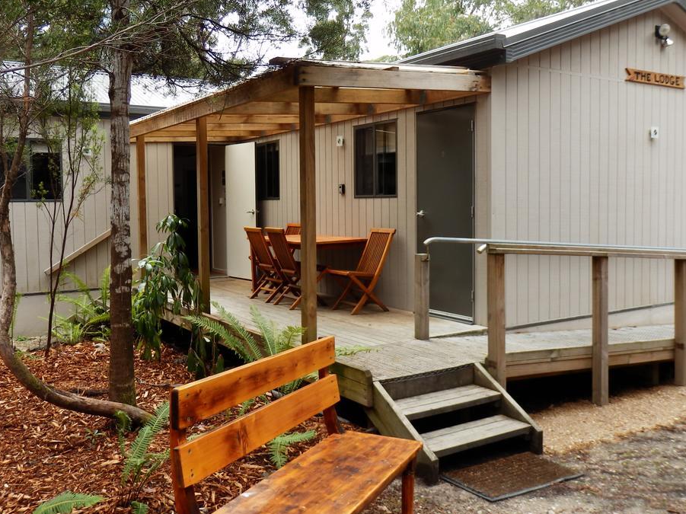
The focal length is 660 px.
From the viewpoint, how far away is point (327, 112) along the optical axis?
7.53m

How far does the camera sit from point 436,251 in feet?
22.7

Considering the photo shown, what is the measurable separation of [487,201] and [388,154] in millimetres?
1642

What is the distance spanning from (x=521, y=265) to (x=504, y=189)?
766 millimetres

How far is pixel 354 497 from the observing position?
106 inches

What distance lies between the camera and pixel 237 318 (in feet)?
22.5

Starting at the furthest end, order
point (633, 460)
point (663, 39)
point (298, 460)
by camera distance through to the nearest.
point (663, 39) → point (633, 460) → point (298, 460)

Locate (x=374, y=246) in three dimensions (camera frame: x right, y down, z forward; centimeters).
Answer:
(35, -12, 738)

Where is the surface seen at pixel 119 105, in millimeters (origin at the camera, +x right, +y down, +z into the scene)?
(-1465, -996, 4308)

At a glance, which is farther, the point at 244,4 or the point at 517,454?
the point at 244,4

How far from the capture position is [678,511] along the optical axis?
3.66 m

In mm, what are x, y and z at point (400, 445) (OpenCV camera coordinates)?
(288, 947, 3378)

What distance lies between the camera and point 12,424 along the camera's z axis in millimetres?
4449

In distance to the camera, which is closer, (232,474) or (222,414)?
(232,474)

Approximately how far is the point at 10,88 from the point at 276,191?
219 inches

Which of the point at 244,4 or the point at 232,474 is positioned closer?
the point at 232,474

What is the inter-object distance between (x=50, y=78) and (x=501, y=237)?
4.08 m

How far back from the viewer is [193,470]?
239cm

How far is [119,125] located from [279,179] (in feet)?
17.6

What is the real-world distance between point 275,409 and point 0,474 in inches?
70.6

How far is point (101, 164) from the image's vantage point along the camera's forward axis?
10228 millimetres

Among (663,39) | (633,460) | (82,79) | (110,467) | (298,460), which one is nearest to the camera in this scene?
(298,460)

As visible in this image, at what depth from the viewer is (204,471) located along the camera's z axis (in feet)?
8.05
